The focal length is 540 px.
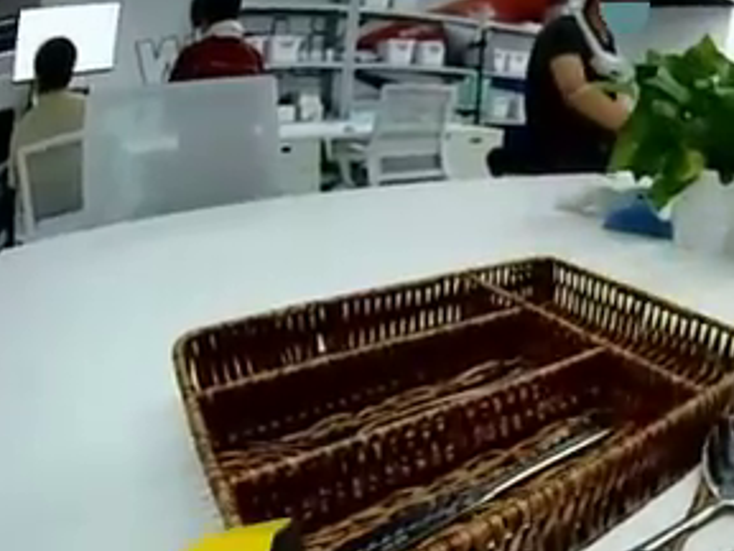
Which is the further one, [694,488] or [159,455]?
[159,455]

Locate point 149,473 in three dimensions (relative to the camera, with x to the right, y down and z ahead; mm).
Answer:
(-149, 116, 309)

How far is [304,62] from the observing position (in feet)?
12.682

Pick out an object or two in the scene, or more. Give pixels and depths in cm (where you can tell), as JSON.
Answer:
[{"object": "potted green plant", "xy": [725, 131], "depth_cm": 55.8}, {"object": "white table", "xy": [52, 360]}]

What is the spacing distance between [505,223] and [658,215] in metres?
0.250

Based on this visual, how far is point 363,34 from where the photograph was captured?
3.895 m

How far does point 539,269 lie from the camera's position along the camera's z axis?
487mm

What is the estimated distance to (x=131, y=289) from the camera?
606 millimetres

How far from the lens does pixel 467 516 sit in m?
0.251

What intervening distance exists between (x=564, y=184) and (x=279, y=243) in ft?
2.446

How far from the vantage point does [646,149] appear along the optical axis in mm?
650

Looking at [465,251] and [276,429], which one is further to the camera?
[465,251]

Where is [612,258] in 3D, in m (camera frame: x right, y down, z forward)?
(0.321, -0.023, 0.653)

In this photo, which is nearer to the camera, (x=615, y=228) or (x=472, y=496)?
(x=472, y=496)

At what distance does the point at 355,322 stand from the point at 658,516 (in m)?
0.263

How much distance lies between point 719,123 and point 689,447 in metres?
0.503

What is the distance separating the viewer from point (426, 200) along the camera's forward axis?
3.340 feet

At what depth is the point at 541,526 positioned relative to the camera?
0.203m
